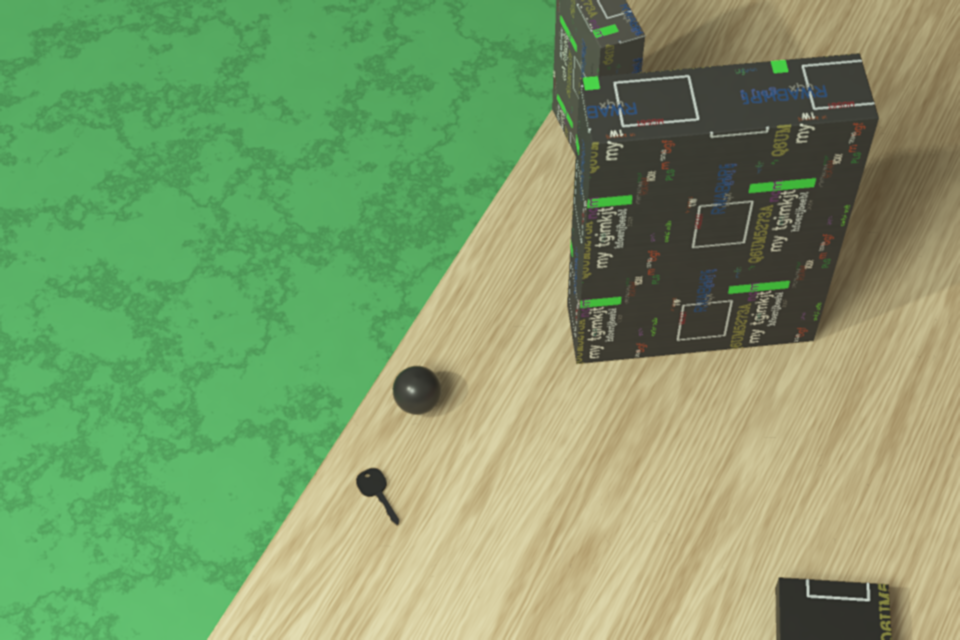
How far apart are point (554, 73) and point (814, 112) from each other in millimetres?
378

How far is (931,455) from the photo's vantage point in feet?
4.47

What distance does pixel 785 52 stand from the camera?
158.8 cm

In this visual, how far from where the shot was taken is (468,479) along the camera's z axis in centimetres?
135.6

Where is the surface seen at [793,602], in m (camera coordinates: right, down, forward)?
(0.233, 0.210, 1.275)

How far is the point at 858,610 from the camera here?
1271 millimetres

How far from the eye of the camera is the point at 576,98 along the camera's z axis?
4.805ft

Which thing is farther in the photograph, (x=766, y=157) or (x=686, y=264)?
(x=686, y=264)

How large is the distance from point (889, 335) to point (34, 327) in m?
1.23

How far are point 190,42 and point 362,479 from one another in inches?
51.29

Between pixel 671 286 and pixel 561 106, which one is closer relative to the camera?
pixel 671 286

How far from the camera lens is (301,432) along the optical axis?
215.2cm

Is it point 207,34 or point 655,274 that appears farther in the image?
point 207,34

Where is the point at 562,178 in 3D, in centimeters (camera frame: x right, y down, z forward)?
(7.3, -12.5, 151.3)

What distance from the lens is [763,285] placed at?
1339mm

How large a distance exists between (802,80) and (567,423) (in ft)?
1.15

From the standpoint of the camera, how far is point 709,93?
1.19m
